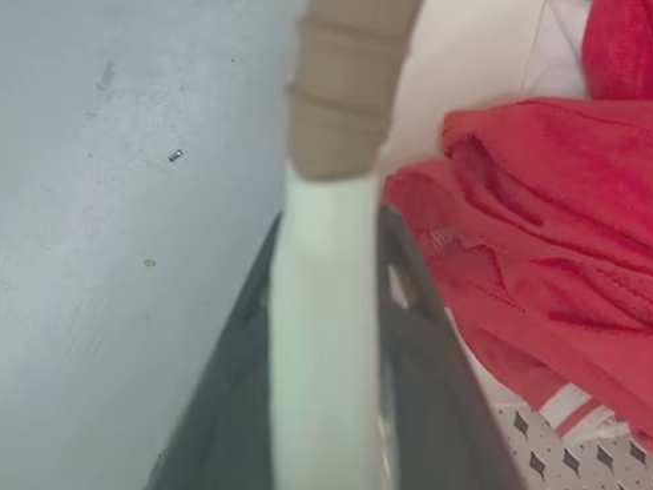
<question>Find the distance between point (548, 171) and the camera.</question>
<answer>~0.224 meters.</answer>
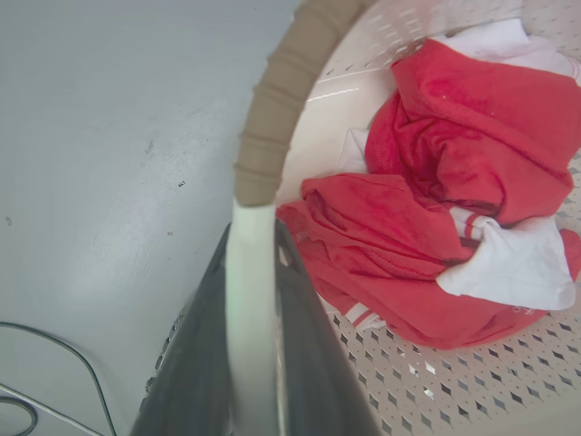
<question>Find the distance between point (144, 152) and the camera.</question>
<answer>~0.432 meters.</answer>
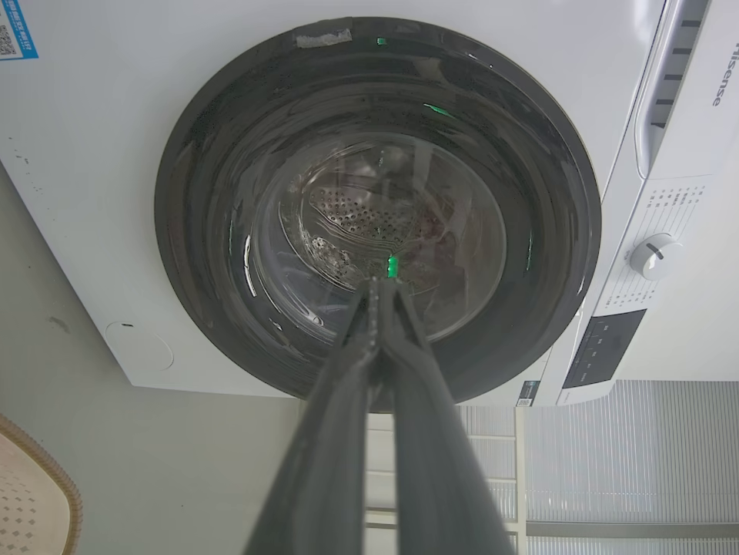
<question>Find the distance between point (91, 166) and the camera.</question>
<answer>~0.454 meters.</answer>
